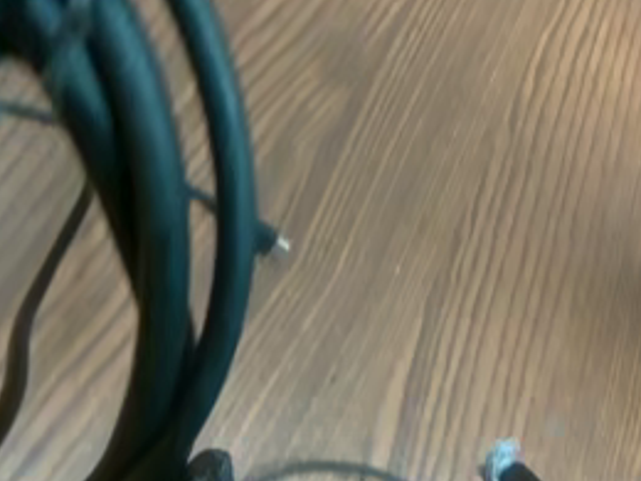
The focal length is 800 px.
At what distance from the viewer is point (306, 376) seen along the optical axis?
1.235 feet

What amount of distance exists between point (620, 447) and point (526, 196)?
0.503 feet

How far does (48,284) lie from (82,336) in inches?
1.03

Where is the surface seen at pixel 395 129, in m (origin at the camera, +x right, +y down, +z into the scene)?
(0.043, -0.063, 0.453)

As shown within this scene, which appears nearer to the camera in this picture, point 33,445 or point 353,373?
point 33,445

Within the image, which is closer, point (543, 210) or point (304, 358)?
point (304, 358)

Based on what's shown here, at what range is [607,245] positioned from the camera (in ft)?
1.617

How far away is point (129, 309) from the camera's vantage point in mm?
353

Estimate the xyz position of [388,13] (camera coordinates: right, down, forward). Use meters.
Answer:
(0.042, -0.139, 0.484)

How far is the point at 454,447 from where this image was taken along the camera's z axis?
1.298 ft

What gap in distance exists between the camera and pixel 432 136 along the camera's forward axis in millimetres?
463

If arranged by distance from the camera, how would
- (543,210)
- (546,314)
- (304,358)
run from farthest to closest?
(543,210), (546,314), (304,358)

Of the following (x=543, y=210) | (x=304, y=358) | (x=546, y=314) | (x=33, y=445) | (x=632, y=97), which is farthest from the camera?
(x=632, y=97)

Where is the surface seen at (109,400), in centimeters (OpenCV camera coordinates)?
(-8.5, 6.5, 33.6)

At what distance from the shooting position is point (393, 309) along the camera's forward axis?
0.410 meters

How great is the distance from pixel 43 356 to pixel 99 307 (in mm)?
31

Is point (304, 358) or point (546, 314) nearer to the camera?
point (304, 358)

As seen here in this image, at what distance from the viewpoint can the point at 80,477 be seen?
12.66 inches

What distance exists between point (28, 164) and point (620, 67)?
413mm

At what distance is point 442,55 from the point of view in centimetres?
49.2

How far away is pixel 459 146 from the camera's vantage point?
470mm

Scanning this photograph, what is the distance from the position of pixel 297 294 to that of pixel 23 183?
0.132 m

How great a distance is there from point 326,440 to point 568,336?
166 mm
